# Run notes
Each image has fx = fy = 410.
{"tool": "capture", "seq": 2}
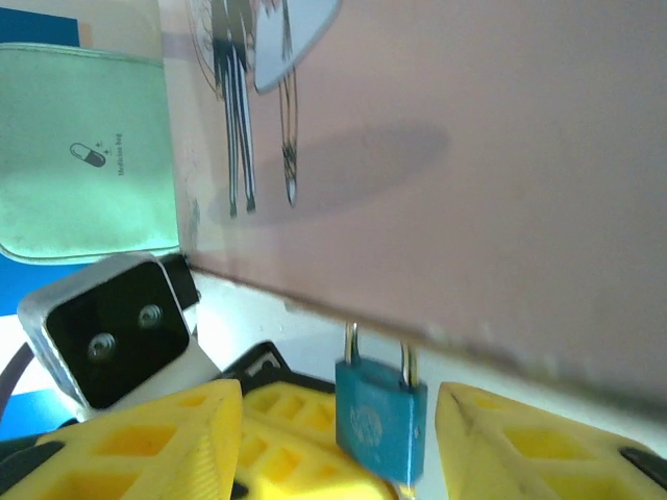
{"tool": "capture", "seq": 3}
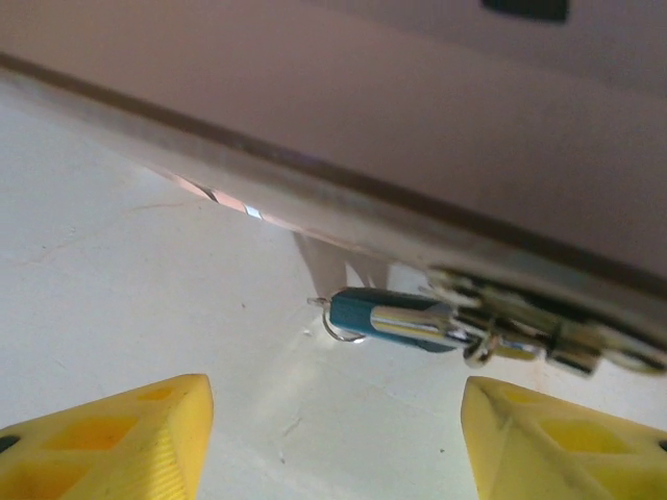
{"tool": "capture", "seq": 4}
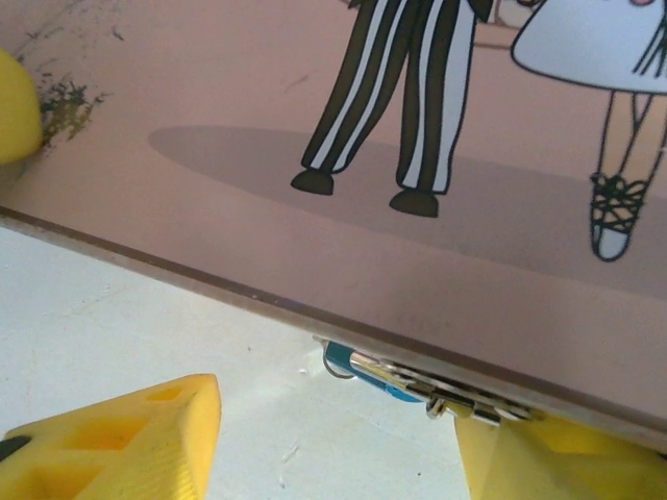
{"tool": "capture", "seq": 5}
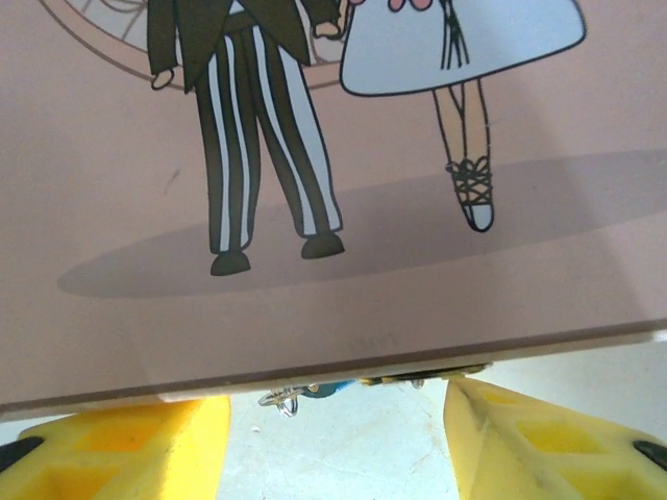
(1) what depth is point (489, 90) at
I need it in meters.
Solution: 0.060
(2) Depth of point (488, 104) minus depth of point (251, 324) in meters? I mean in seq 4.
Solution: -0.091
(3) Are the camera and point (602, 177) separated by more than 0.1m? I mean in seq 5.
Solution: nope
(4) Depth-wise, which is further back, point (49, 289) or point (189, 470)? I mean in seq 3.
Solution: point (49, 289)
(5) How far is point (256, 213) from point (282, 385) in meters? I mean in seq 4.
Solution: 0.094
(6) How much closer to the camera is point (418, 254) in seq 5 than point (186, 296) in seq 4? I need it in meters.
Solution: 0.097
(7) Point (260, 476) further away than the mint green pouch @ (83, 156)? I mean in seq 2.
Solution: nope
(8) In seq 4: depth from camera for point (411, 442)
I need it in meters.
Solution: 0.128
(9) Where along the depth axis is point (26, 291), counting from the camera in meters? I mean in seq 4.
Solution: 0.177
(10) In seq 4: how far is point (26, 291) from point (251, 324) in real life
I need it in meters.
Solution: 0.108
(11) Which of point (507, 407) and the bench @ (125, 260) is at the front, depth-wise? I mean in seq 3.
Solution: point (507, 407)
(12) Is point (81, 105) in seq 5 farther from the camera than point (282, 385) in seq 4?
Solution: nope
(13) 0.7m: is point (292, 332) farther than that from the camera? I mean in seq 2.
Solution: nope
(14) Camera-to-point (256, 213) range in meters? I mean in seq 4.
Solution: 0.064
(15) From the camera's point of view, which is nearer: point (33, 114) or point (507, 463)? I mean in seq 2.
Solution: point (507, 463)
